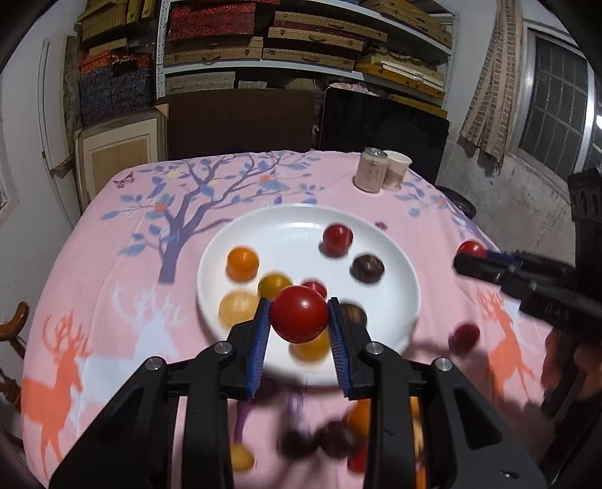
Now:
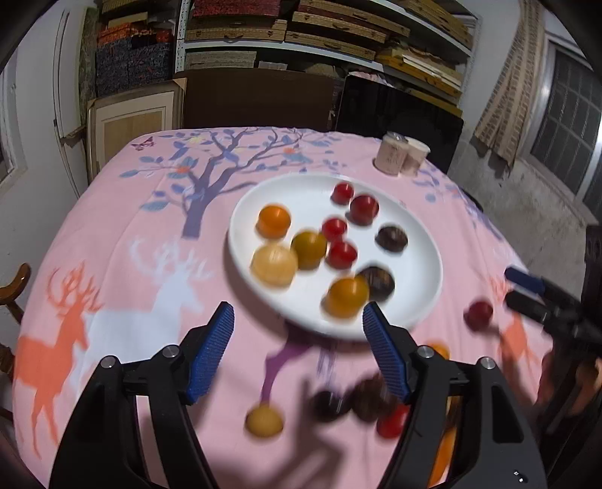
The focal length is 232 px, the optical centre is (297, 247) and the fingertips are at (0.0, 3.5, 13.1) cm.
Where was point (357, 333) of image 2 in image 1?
[326, 374]
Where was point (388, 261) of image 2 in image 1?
[363, 294]
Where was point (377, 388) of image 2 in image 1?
[340, 431]
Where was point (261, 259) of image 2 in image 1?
[226, 307]
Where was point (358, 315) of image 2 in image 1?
[327, 356]
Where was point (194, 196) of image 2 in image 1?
[169, 238]
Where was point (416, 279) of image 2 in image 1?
[393, 310]
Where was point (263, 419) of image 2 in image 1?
[235, 456]
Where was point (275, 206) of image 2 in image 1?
[242, 248]
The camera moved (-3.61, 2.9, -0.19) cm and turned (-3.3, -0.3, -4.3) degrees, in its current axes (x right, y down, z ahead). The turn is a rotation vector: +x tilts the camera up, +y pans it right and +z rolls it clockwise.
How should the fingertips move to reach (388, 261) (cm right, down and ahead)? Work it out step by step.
Match in image 1: (363, 294)
Lens distortion: too large to triangulate
Estimated depth ≈ 27.6 cm
Right of the camera ≈ 11.5 cm
Down from the camera ≈ 1.7 cm
From the fingertips = (right, down, depth) - fingertips = (11.5, 1.7, 27.6) - (0.0, 3.5, 13.1) = (11.5, -1.8, 14.5) cm
Between the fingers? no
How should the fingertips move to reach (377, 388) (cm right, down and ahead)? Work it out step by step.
Match in image 1: (340, 431)
Lens distortion: too large to triangulate
Estimated depth ≈ 13.8 cm
Right of the camera ≈ 5.7 cm
Down from the camera ≈ 10.2 cm
From the fingertips = (right, down, depth) - fingertips = (5.7, 10.2, 13.8) - (0.0, 3.5, 13.1) = (5.7, 6.7, 0.7) cm
Between the fingers? no
